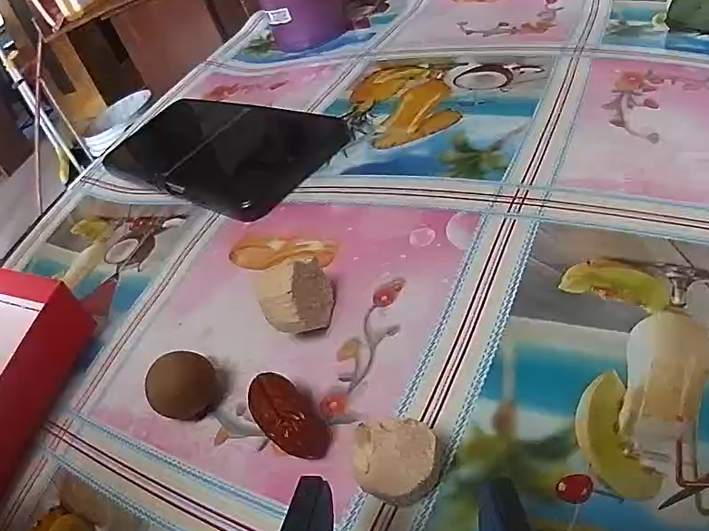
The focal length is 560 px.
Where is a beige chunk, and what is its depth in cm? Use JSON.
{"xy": [395, 454], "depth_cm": 14.3}
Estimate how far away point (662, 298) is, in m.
0.165
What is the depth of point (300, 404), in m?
0.163
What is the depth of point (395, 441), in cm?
14.5
